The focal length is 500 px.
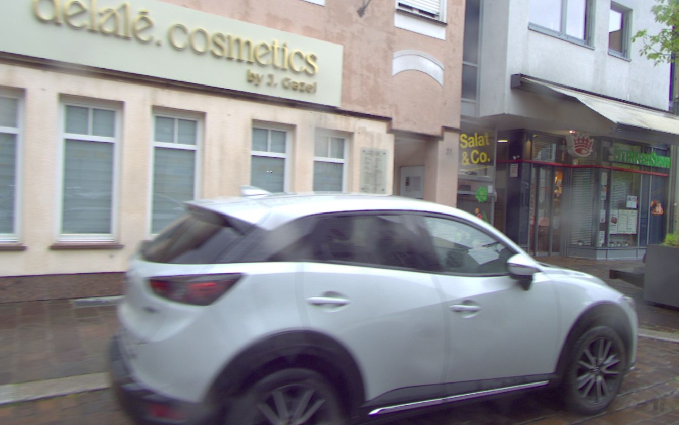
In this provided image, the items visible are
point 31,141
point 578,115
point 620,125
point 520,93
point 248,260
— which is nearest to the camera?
point 248,260

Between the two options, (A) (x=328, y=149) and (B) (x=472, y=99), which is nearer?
(A) (x=328, y=149)

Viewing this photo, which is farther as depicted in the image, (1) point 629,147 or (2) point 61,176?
(1) point 629,147

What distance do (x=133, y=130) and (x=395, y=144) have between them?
19.0 feet

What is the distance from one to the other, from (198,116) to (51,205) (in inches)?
89.4

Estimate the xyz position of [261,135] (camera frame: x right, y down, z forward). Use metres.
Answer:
(-1.26, -1.19, 7.97)

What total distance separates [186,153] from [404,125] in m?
4.08

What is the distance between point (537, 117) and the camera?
10.9 meters

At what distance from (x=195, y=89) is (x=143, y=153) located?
115cm

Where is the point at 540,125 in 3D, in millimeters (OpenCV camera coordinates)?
(4837, -2009, 12027)

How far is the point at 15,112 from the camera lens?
20.1 feet

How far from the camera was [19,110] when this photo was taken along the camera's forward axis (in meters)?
6.09

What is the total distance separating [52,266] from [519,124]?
10.0 meters

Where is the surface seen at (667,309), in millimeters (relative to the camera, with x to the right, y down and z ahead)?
(4660, 1319, 7147)

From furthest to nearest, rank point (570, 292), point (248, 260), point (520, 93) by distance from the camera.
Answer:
point (520, 93)
point (570, 292)
point (248, 260)

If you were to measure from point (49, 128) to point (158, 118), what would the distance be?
1420mm

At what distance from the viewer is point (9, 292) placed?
607 centimetres

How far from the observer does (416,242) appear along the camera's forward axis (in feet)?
10.2

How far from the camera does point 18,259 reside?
6.09 m

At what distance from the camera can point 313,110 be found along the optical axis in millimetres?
8219

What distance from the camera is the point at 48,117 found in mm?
6161

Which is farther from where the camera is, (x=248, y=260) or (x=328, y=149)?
(x=328, y=149)

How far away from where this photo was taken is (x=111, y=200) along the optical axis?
6747 millimetres
